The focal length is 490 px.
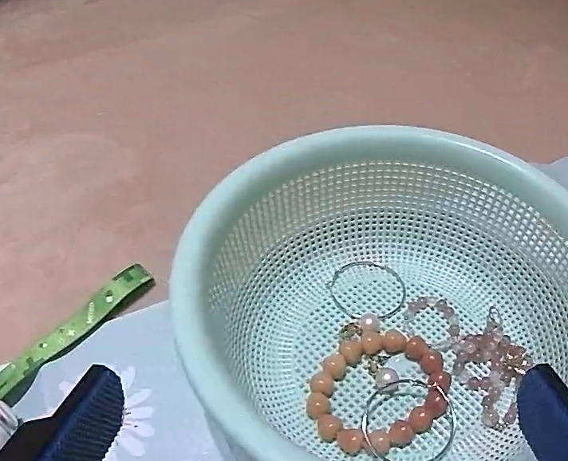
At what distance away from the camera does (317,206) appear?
0.281m

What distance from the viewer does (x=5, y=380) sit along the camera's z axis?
23.9 cm

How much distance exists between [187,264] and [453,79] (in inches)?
14.73

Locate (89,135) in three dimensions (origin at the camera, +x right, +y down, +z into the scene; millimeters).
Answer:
(-178, -86, 419)

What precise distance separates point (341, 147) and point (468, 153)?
0.072 meters

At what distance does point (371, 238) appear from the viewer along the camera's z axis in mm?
302

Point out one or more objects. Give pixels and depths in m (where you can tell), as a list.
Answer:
- green strap (72, 331): 0.262 m
- pale pink bead strand (487, 351)
- mint green perforated basket (200, 263): 0.204 m
- orange bead bracelet (328, 383)

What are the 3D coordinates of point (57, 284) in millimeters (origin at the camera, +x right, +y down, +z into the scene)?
(-148, 35, 296)

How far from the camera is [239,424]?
151 mm

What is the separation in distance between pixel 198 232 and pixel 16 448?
0.472 ft

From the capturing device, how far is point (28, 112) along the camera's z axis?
472mm

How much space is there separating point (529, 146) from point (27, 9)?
0.900m

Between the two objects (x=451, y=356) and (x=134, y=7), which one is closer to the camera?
(x=451, y=356)

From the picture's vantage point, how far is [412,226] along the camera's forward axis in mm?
297

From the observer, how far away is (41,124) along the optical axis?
44.8 centimetres

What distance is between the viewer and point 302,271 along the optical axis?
0.957 feet

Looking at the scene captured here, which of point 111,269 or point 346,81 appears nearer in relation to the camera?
point 111,269

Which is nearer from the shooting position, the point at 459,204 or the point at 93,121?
the point at 459,204
